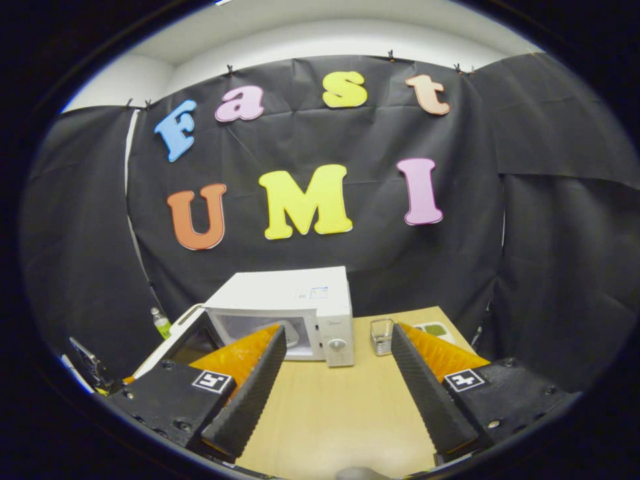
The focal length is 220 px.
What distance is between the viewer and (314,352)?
20.84 inches

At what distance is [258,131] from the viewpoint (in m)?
0.756

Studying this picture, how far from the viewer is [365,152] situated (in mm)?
776

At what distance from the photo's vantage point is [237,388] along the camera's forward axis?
0.067 meters

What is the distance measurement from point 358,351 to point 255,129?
102.7cm

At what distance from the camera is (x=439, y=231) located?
802mm

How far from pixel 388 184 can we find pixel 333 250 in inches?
14.89

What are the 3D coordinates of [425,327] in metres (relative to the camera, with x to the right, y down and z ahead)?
(0.363, 0.346, 0.616)

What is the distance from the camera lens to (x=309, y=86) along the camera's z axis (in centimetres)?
70.0

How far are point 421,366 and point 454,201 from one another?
90.6 centimetres

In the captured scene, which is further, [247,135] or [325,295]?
[247,135]

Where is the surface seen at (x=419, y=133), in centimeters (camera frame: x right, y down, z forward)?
(41.4, -52.1, 72.9)

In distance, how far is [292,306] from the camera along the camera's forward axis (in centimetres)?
50.6

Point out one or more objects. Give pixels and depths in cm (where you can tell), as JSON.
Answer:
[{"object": "small clear glass", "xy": [381, 335]}, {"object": "light plate", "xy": [290, 335]}, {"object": "control knob", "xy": [337, 345], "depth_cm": 48.4}, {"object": "oven", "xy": [295, 307], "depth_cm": 50.5}]

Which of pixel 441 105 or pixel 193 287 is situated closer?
pixel 441 105

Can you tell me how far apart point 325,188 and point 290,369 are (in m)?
0.747

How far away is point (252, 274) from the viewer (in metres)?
0.768
